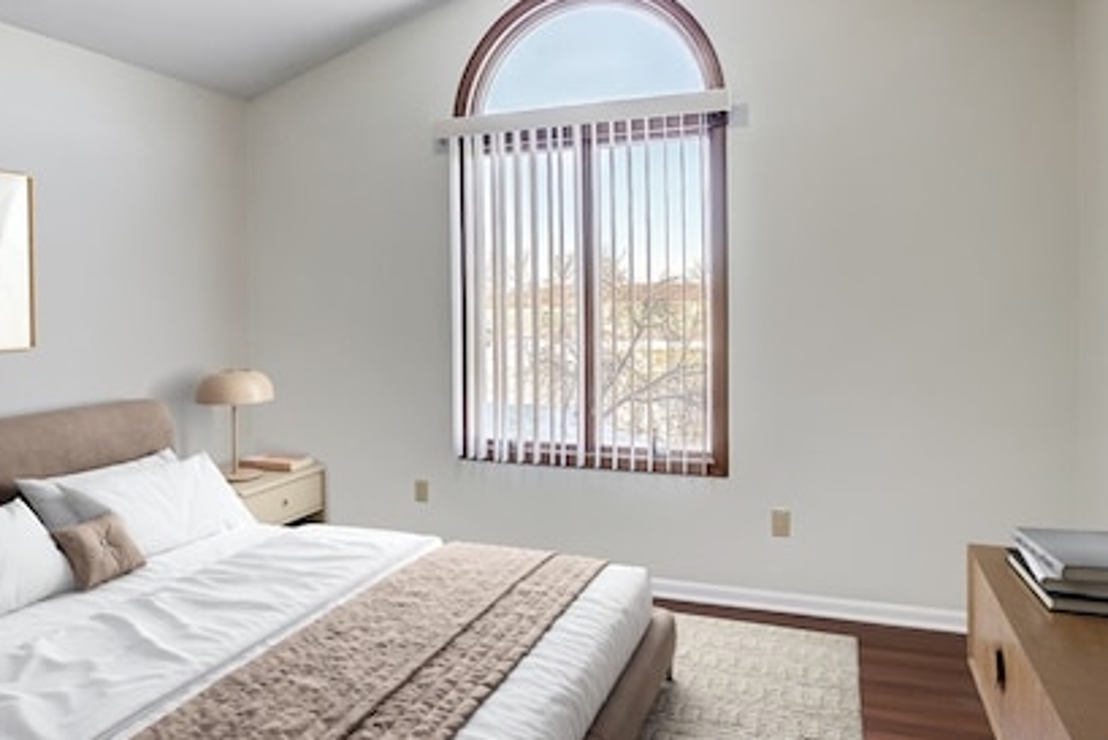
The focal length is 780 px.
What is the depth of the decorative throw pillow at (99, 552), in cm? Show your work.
Opposite edges: (75, 585), (144, 555)
True span ≈ 25.3 cm
Span in pixels = √((144 − 75)² + (585 − 555)²) = 75 px
Distance = focal length × true span ÷ span in pixels = 780 × 25.3 ÷ 75 = 263.1 cm
